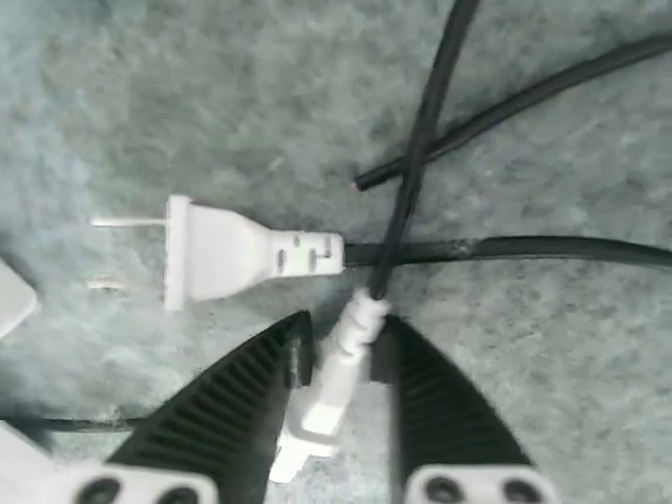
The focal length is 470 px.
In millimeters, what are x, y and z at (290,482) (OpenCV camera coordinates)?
(-18, 72, 148)

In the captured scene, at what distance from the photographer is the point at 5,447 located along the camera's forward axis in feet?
0.448

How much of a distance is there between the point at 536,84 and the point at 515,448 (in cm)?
6.9

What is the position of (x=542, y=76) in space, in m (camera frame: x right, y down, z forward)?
(0.039, -0.035, 0.094)

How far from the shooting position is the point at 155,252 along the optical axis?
115mm

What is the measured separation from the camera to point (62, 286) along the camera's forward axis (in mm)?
121

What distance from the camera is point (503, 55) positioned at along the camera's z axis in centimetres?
9.3

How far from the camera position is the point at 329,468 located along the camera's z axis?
0.476ft

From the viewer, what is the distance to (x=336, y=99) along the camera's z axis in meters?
0.097

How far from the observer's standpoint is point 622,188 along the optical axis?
0.104 m

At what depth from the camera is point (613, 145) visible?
100 millimetres

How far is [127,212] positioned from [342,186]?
0.168 feet

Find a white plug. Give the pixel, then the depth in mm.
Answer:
[334,373], 113 mm

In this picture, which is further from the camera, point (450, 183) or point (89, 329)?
point (89, 329)

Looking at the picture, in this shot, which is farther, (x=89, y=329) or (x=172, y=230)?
(x=89, y=329)

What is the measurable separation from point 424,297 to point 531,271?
0.086ft
